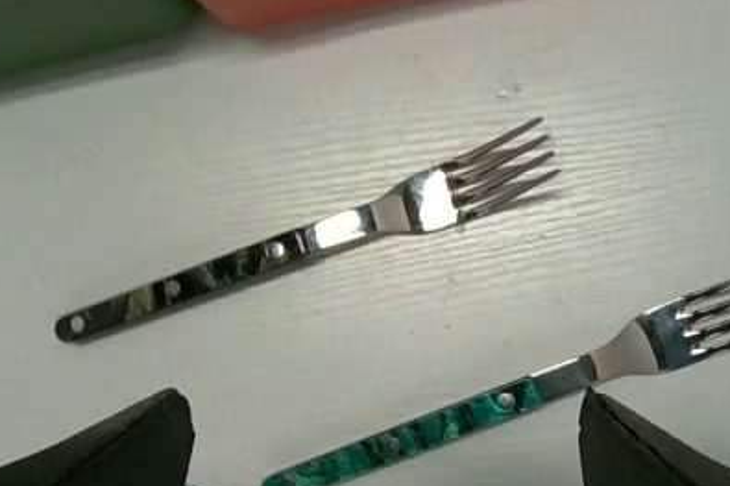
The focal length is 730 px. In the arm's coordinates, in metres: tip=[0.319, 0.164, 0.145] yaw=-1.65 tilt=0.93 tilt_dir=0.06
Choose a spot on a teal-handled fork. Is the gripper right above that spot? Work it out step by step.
Teal-handled fork: pixel (535, 396)
Spot straight below the gripper: (462, 385)
Offset right in the picture ≈ 0.028 m
Offset up in the picture ≈ -0.004 m
Picture right, in the arm's axes = (cos(yaw), sin(yaw)) = (cos(-1.65), sin(-1.65)) = (-0.079, -0.997)
Picture up, in the arm's axes = (-sin(yaw), cos(yaw)) = (0.997, -0.079)
Move = offset right × picture right + offset up × picture up = 0.028 × (-0.079, -0.997) + (-0.004) × (0.997, -0.079) = (-0.006, -0.028) m
New position = tip + move = (0.319, 0.164) + (-0.006, -0.028) = (0.313, 0.136) m
Distance to move = √((-0.006)² + (-0.028)²) = 0.029 m
Lined up (within 0.02 m)? 0.029 ≥ 0.02, so no
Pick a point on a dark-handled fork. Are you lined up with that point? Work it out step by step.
Dark-handled fork: pixel (294, 246)
Spot straight below the gripper: (462, 385)
Offset right in the picture ≈ -0.063 m
Offset up in the picture ≈ 0.053 m
Picture right, in the arm's axes = (cos(yaw), sin(yaw)) = (cos(-1.65), sin(-1.65)) = (-0.079, -0.997)
Picture up, in the arm's axes = (-sin(yaw), cos(yaw)) = (0.997, -0.079)
Move = offset right × picture right + offset up × picture up = -0.063 × (-0.079, -0.997) + 0.053 × (0.997, -0.079) = (0.058, 0.059) m
New position = tip + move = (0.319, 0.164) + (0.058, 0.059) = (0.377, 0.223) m
Distance to move = √(0.058² + 0.059²) = 0.083 m
Lined up (within 0.02 m)? 0.083 ≥ 0.02, so no
